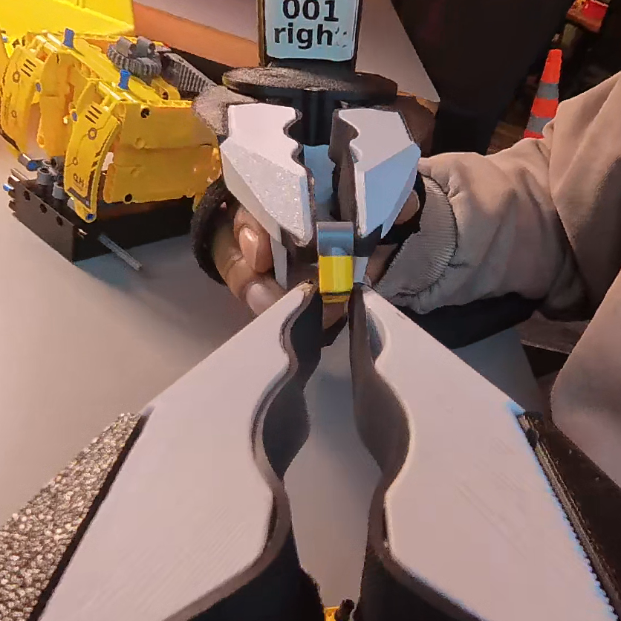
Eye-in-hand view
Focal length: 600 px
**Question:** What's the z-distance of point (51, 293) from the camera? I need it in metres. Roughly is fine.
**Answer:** About 0.34 metres.

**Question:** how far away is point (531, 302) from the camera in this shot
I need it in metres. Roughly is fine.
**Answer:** About 0.42 metres.

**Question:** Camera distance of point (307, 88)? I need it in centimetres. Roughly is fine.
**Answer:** About 24 centimetres.

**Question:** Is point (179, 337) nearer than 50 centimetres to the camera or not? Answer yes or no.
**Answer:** Yes.

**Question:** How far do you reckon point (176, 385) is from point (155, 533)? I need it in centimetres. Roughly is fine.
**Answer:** About 3 centimetres.

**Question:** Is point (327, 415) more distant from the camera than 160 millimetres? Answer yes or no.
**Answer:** Yes.

